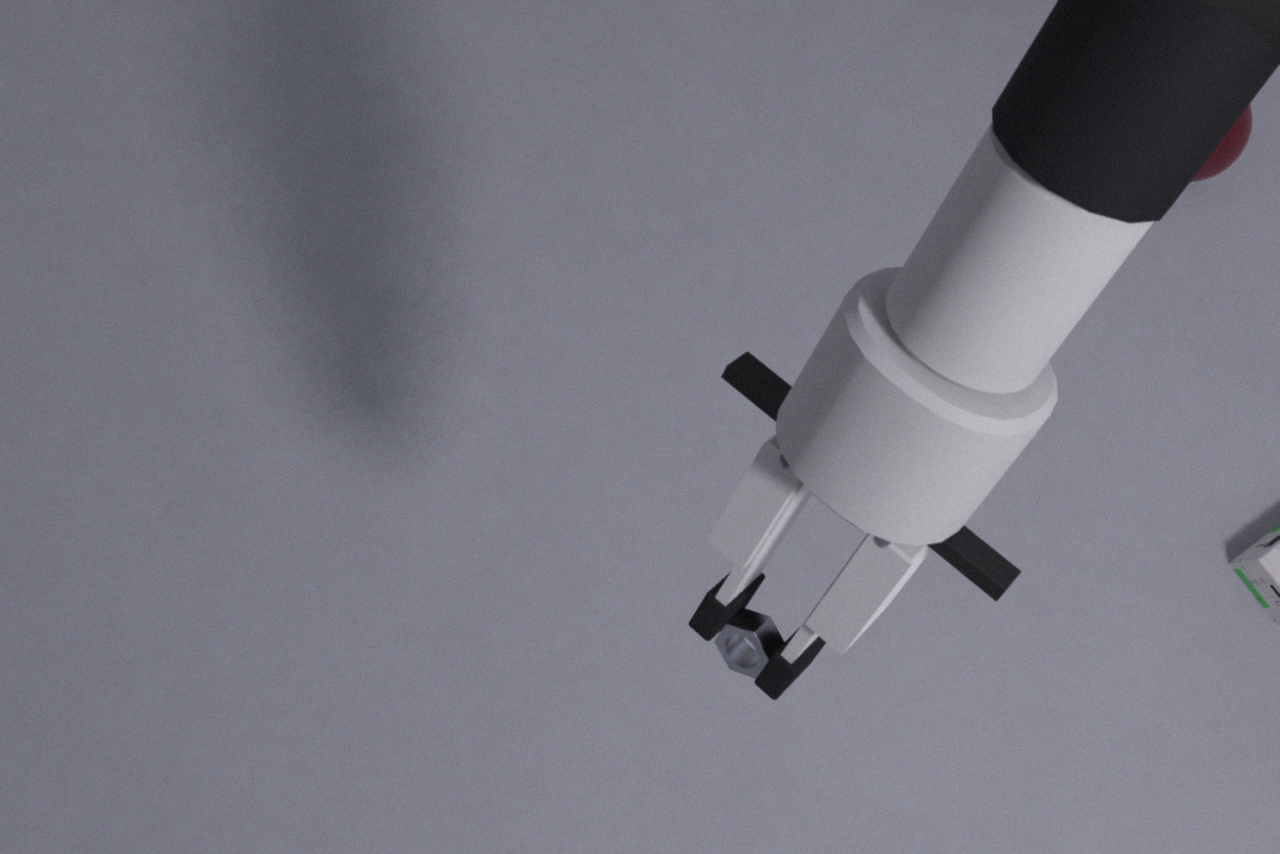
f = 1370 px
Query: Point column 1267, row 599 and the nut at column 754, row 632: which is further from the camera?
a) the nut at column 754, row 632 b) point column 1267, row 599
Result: b
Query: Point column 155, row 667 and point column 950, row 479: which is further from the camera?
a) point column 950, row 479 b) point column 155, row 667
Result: b
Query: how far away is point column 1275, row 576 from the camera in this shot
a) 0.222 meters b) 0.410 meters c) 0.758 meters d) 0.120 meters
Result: c
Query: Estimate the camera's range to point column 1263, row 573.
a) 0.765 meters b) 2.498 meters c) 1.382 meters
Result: a
